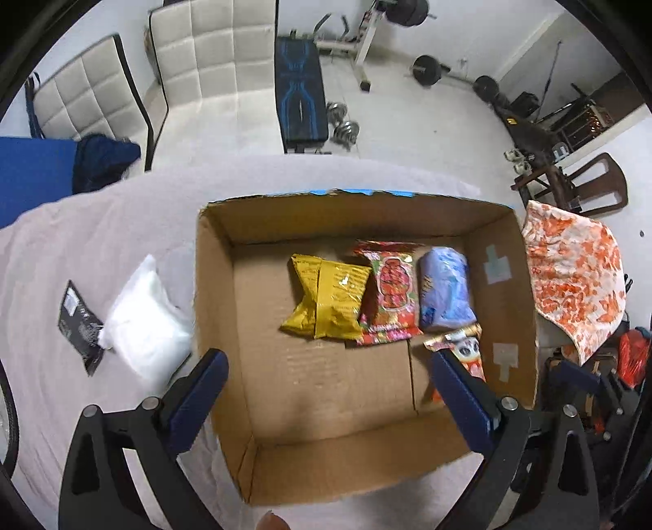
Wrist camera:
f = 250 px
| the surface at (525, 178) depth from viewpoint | 4.3 ft. |
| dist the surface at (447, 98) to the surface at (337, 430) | 7.3 ft. |
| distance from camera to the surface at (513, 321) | 0.8 ft. |
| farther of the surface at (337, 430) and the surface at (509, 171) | The surface at (509, 171). |
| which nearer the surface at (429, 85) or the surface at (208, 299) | The surface at (208, 299). |
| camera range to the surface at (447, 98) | 4.9 ft. |
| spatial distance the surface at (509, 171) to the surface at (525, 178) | 0.6 ft. |
